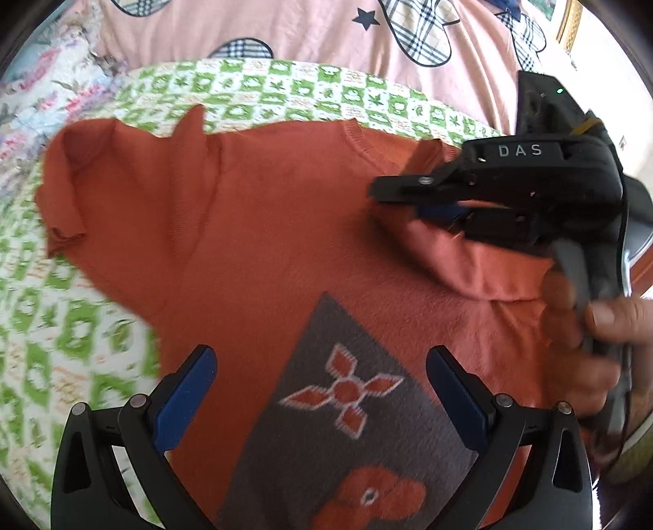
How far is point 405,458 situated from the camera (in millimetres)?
112

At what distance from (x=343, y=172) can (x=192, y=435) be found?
0.811ft

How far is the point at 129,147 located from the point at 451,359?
312 mm

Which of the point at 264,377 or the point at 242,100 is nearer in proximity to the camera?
the point at 264,377

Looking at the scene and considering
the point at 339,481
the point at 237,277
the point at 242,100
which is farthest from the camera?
the point at 242,100

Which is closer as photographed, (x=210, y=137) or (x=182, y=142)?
(x=182, y=142)

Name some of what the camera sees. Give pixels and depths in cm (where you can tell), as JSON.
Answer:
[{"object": "green checked sheet", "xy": [53, 334]}, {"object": "orange knit sweater", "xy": [285, 228], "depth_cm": 18.4}]

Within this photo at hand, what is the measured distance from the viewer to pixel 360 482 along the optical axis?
0.332ft

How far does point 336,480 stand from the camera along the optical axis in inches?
3.94

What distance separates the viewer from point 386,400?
0.133m

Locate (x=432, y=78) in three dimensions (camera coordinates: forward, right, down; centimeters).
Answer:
(32.3, 20.5, -36.1)

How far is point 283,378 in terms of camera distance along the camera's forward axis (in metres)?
0.128

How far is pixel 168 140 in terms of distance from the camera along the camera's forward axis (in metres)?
0.202

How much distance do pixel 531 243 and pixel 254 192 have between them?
0.213 metres

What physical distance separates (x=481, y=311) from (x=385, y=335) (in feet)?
0.348

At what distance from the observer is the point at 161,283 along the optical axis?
137mm

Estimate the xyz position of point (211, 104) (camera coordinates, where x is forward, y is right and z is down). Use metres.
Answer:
(0.254, -0.145, -0.224)

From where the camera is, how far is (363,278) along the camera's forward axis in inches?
6.97
